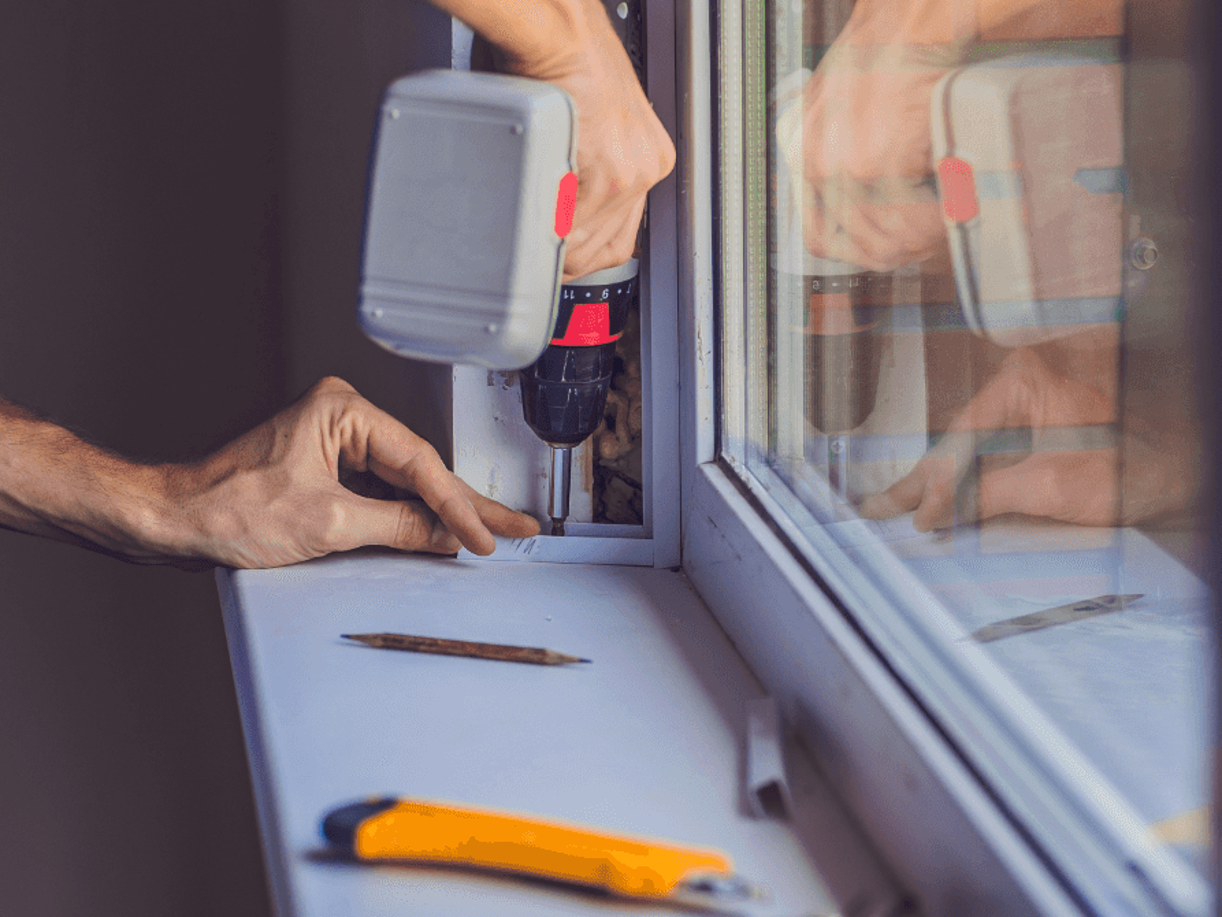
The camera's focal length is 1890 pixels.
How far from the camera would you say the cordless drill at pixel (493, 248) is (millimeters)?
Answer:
Estimated at 768 mm.
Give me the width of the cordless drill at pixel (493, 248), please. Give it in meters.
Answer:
Best guess: 0.087 m.
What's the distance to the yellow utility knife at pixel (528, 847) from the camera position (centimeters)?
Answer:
63.3 cm from the camera.
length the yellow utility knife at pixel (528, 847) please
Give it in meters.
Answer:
0.148 m, roughly.
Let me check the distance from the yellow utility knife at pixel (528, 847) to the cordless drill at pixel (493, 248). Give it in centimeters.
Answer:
Straight line: 25.1 cm.
